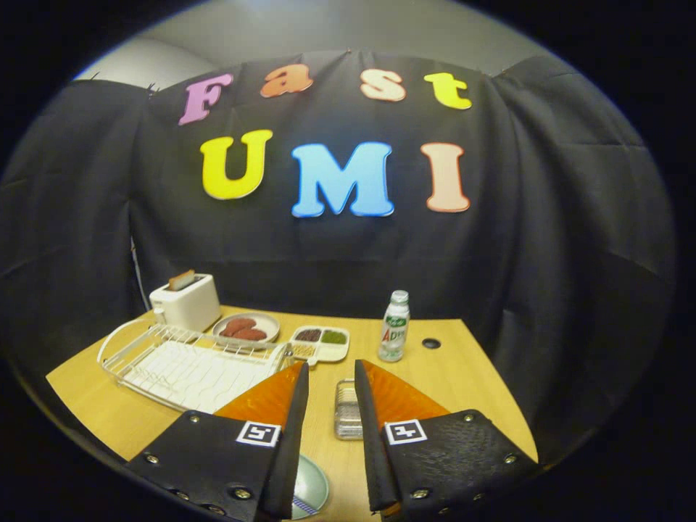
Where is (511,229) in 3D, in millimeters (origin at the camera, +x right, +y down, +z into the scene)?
(598, -138, 712)

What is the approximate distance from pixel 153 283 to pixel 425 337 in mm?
1131

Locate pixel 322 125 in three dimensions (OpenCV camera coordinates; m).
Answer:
(-0.080, -0.552, 0.711)

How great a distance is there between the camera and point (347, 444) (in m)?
0.27

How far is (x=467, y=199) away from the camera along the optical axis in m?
0.76

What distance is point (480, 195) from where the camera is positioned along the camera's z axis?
744 millimetres

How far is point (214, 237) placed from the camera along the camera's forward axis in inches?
31.28

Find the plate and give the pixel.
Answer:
(309, 489)

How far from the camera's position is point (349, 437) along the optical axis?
10.38 inches

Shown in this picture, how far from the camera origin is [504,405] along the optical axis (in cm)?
30.9

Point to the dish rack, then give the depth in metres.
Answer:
(190,362), 0.426 metres

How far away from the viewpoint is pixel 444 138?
709 mm

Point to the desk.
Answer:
(444, 377)

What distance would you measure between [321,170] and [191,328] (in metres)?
0.70

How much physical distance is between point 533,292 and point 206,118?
1.47 metres

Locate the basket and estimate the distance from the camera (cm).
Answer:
(346,410), 30.3 cm

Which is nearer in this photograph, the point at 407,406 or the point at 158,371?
the point at 407,406

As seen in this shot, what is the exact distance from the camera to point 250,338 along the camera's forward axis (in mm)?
560

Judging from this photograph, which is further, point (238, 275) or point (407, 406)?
point (238, 275)

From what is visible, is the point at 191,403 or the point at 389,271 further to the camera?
the point at 389,271

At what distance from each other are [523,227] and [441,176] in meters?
0.36
